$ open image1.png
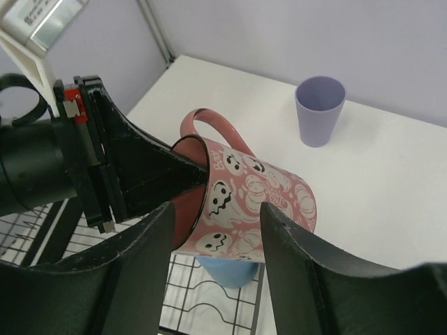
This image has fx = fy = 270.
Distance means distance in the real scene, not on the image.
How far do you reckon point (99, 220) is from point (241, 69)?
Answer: ~639 mm
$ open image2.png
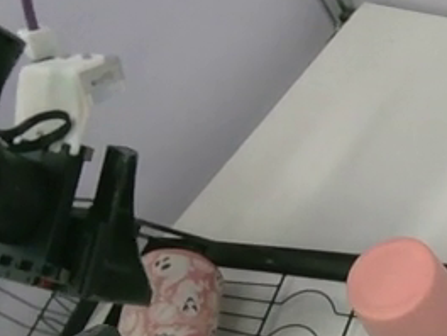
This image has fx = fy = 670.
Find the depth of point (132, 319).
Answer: 574 mm, roughly.
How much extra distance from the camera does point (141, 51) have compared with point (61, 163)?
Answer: That's about 363 mm.
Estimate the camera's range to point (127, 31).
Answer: Close to 789 mm.
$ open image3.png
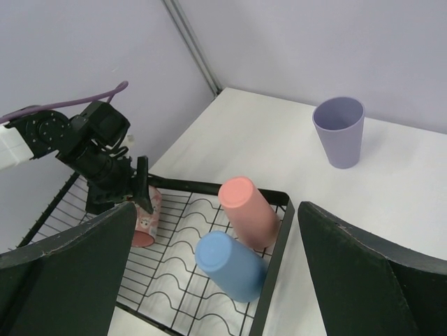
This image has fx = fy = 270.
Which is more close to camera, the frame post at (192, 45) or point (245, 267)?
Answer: It's point (245, 267).
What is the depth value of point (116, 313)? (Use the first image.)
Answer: 66 mm.
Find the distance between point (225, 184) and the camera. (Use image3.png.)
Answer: About 451 mm from the camera.
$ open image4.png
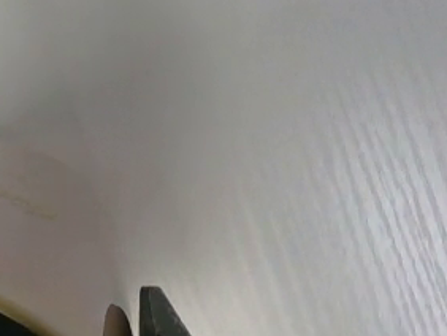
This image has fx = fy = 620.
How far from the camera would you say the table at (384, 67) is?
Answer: Close to 211 mm.
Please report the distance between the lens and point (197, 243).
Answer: Around 220 mm.
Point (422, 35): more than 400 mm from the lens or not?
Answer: Nope.
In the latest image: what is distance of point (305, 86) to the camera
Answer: It's about 212 mm away.
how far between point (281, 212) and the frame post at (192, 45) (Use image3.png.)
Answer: Roughly 577 mm.
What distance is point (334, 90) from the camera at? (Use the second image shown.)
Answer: Estimated at 799 mm.
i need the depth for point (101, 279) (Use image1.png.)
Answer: 57 mm, roughly.
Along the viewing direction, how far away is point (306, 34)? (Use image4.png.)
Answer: Maybe 211 mm.
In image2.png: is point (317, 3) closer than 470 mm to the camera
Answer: Nope.
